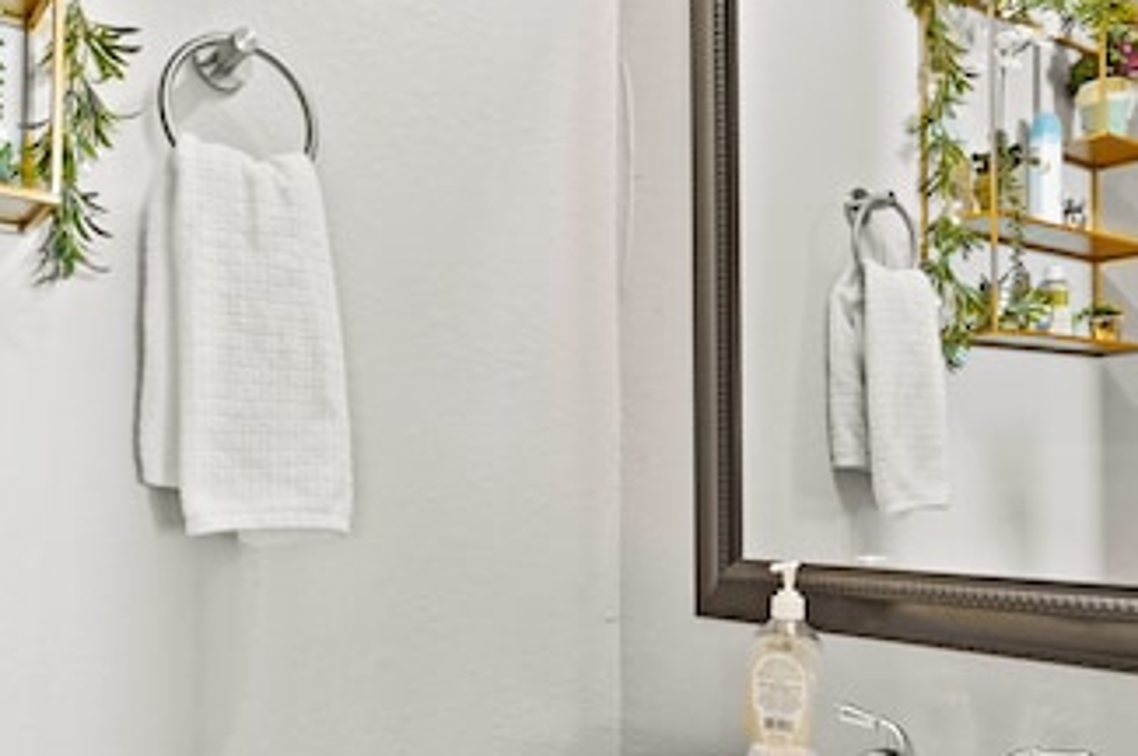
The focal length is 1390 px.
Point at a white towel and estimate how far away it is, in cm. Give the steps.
Position in the image: (243, 348)
Edges: (218, 145), (260, 530)
Apparent size = sqrt((260 - 218)**2 + (530 - 145)**2) = 387 px
Real size ~ 34.2 cm
Distance from the camera = focal length * real size / apparent size = 1390 * 34.2 / 387 = 122.8 cm
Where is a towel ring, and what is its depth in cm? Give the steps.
Position in the image: (225, 71)
Edges: (162, 71), (306, 89)
Apparent size = sqrt((306 - 162)**2 + (89 - 71)**2) = 145 px
Real size ~ 13.3 cm
Distance from the camera = focal length * real size / apparent size = 1390 * 13.3 / 145 = 127.5 cm
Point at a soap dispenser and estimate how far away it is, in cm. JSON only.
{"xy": [782, 694], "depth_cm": 120.9}
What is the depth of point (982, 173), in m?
1.194
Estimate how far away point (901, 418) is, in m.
1.253
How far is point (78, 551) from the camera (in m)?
1.213
